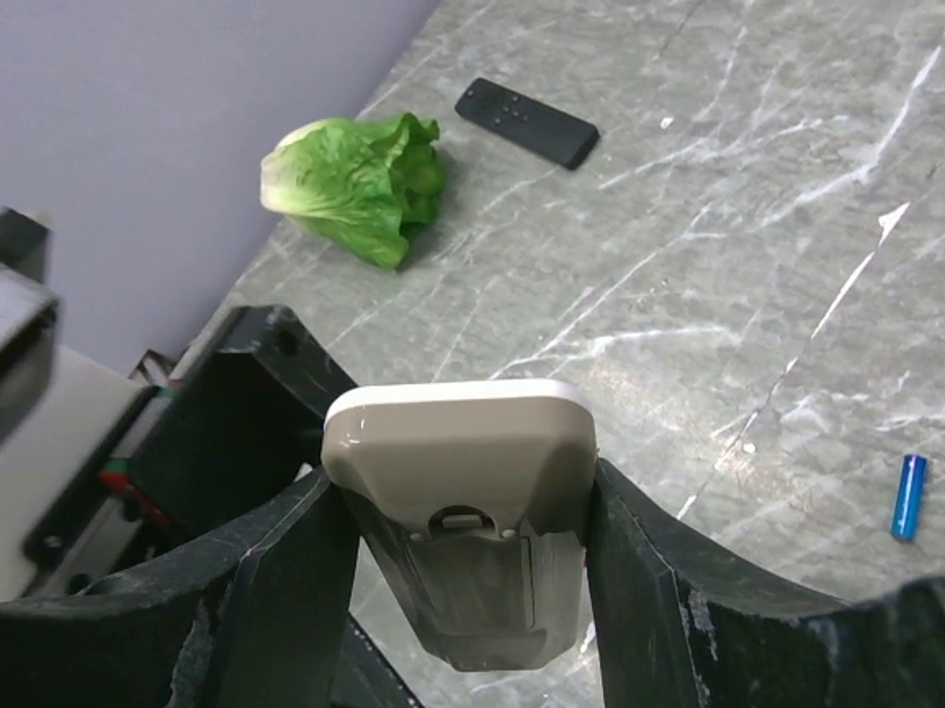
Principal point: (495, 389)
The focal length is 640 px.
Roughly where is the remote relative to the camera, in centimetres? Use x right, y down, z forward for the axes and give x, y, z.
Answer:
[5.2, -20.0, 51.1]
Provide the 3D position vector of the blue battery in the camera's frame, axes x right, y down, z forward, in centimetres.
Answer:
[21.5, 4.3, 32.7]
